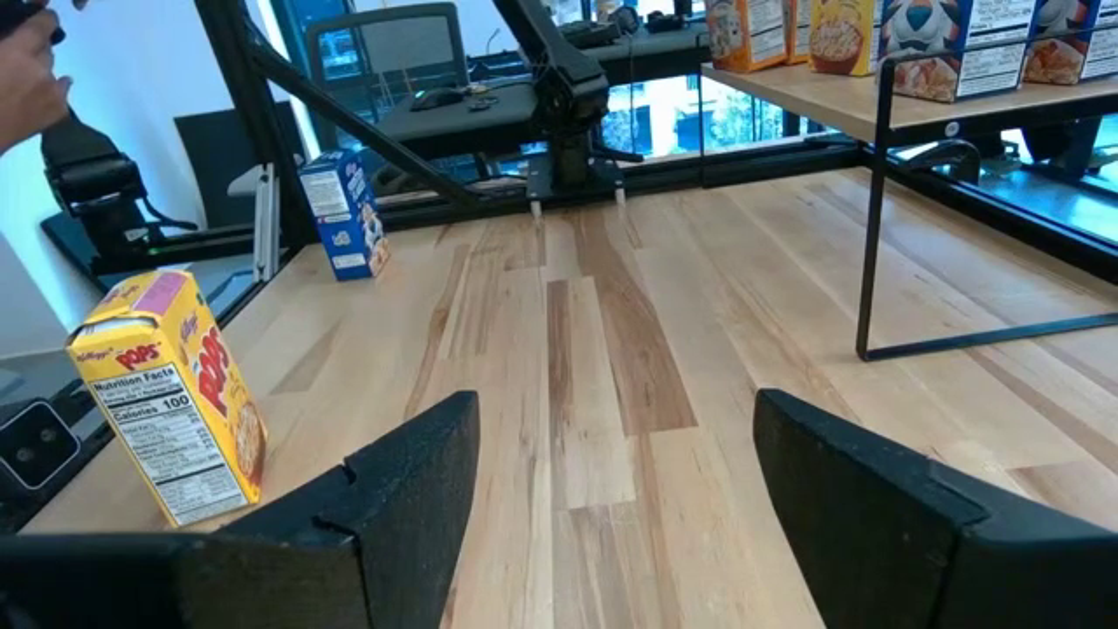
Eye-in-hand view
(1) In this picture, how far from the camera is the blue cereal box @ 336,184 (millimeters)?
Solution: It's roughly 554 mm from the lens.
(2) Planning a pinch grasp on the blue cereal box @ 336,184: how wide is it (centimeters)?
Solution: Somewhere near 6.3 cm.
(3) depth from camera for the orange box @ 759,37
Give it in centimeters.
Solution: Roughly 52.4 cm.
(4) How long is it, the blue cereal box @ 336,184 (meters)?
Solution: Estimated 0.127 m.
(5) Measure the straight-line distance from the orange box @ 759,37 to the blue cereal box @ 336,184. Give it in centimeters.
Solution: I'd say 42.6 cm.
